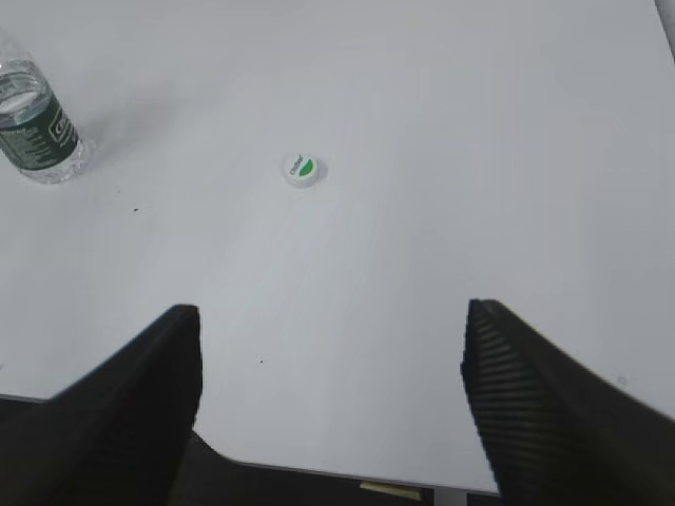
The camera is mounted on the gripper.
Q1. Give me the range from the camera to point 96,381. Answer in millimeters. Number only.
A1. 85

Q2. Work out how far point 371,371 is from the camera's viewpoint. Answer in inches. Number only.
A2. 14.7

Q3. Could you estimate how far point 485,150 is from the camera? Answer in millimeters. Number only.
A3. 486

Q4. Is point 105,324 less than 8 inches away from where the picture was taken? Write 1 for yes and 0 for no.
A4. 0

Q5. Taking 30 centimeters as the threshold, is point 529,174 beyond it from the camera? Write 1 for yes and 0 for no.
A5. 1

